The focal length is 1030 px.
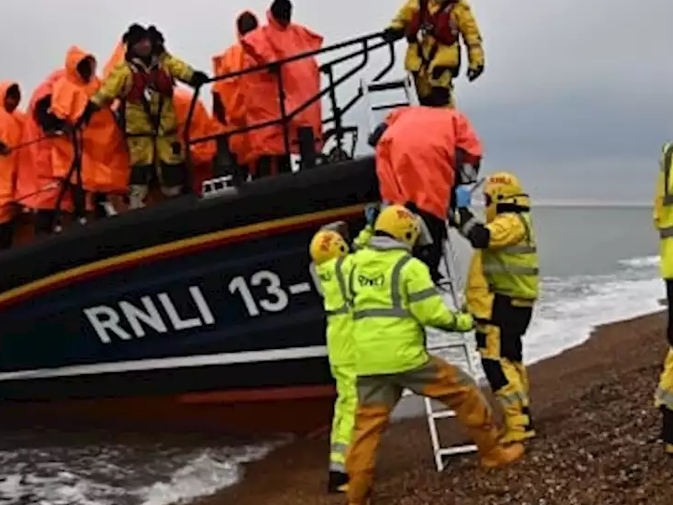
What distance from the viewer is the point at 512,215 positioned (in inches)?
212

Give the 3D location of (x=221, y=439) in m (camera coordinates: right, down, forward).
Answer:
(-0.85, 1.38, 7.73)

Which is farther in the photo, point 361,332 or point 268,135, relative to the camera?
point 268,135

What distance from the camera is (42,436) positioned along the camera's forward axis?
26.6ft

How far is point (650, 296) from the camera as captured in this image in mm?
18412

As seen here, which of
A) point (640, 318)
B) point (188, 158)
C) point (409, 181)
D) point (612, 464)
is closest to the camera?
point (612, 464)

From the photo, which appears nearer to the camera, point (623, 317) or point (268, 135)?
point (268, 135)

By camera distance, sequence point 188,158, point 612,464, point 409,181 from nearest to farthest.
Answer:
point 612,464 < point 409,181 < point 188,158

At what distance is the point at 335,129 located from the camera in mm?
6798

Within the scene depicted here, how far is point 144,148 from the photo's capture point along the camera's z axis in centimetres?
697

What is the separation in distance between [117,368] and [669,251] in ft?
14.4

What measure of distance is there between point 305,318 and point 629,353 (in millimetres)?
4716

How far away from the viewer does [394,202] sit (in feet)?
18.0

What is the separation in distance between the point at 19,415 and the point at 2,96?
239 centimetres

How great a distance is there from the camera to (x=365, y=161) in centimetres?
622

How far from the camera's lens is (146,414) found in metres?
7.47

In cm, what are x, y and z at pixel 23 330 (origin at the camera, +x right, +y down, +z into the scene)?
(-218, 54, 740)

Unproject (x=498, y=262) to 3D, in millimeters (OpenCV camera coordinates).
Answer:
(863, 52, 5406)

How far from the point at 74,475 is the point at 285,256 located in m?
2.25

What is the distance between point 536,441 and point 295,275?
1.93m

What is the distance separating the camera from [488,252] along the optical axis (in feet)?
17.8

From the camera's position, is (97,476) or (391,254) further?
(97,476)

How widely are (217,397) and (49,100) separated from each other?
2.35 m
